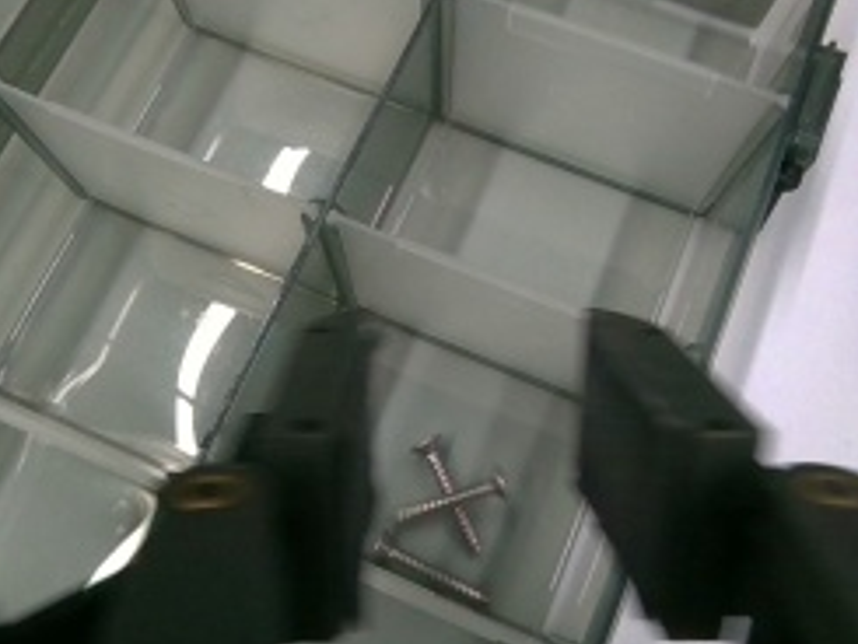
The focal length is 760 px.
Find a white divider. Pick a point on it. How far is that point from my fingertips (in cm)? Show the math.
Where the fingertips would meet: pixel (496, 418), depth ≈ 11.2 cm
White divider: pixel (579, 96), depth ≈ 14.4 cm
Ahead = object depth - fingertip depth = 14.4 - 11.2 = 3.2 cm
Right of the fingertips ≈ 1.9 cm
Down from the fingertips ≈ -6.0 cm
Distance = √(ahead² + right² + down²) = √(3.2² + 1.9² + (-6.0)²) = 7.1 cm
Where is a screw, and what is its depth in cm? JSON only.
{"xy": [429, 449], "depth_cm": 15.2}
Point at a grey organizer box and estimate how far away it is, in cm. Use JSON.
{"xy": [460, 141], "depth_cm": 17.0}
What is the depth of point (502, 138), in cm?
16.8
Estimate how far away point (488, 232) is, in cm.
16.4
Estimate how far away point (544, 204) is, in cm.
16.6
